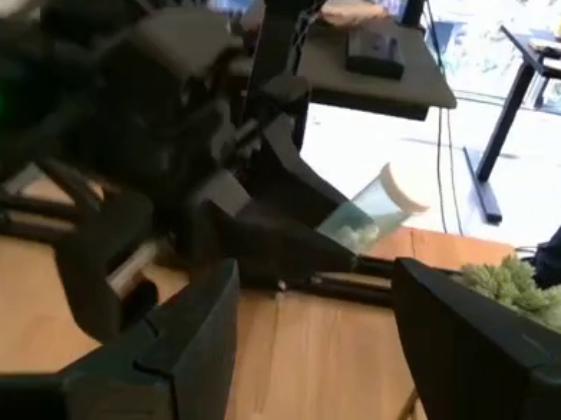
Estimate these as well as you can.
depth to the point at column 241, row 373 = 50.2 centimetres.
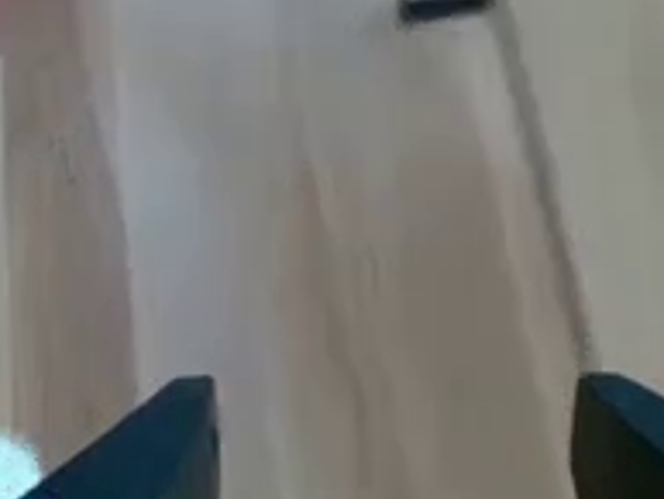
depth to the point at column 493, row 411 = 37.8 centimetres.
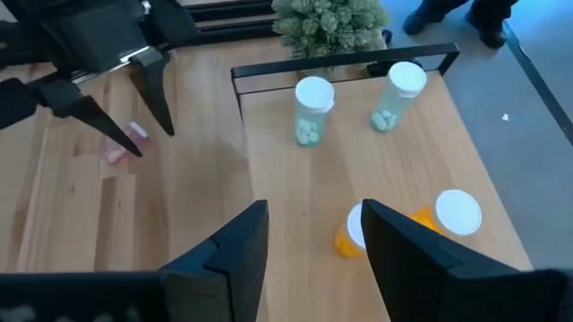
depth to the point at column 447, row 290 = 5.8 centimetres.
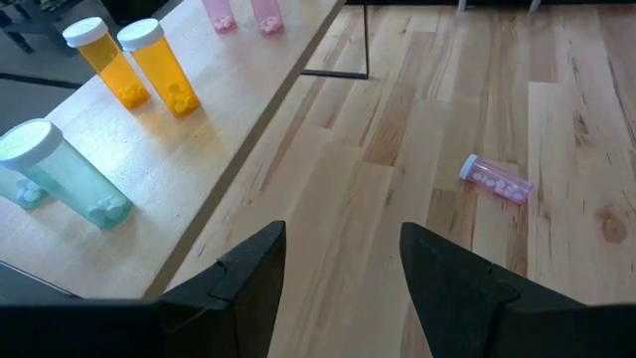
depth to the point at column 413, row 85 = 44.1 centimetres.
